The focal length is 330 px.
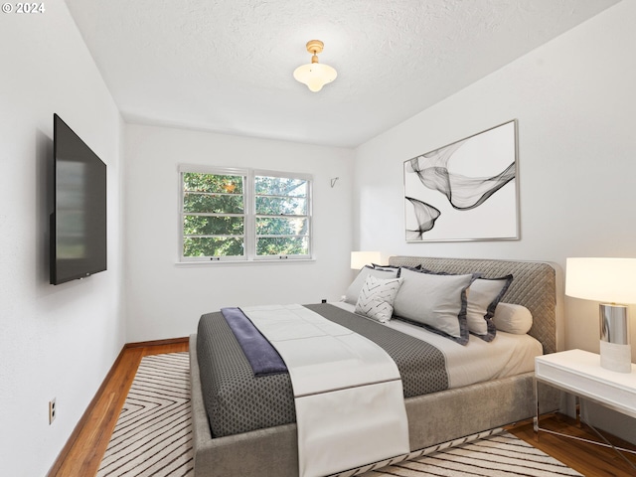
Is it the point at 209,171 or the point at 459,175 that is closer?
the point at 459,175

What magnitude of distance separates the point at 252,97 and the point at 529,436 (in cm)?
353

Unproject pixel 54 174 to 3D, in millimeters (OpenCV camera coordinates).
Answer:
(-1344, -327, 1692)

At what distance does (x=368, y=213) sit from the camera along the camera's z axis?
4.73m

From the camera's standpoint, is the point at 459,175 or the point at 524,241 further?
the point at 459,175

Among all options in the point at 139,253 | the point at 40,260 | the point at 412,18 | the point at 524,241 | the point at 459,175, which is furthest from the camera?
the point at 139,253

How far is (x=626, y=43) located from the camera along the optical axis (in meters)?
2.03

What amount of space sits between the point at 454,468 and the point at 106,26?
137 inches

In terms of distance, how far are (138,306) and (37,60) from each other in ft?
9.95

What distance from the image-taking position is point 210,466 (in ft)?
4.69

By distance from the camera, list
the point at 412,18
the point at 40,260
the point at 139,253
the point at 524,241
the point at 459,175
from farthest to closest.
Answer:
the point at 139,253, the point at 459,175, the point at 524,241, the point at 412,18, the point at 40,260

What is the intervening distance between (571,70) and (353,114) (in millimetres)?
2015

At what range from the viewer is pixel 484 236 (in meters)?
2.96

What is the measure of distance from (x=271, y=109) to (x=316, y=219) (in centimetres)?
180

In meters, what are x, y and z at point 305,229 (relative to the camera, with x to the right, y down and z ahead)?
(-0.18, -0.14, 4.95)

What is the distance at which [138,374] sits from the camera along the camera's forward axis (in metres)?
3.16

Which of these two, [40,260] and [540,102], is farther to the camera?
[540,102]

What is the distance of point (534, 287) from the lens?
2412 mm

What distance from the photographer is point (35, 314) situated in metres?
1.60

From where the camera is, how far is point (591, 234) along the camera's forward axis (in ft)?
7.23

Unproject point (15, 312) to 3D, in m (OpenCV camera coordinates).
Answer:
(-1.30, 0.32, 1.43)

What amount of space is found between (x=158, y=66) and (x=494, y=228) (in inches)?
123

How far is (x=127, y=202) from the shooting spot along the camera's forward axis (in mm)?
4008
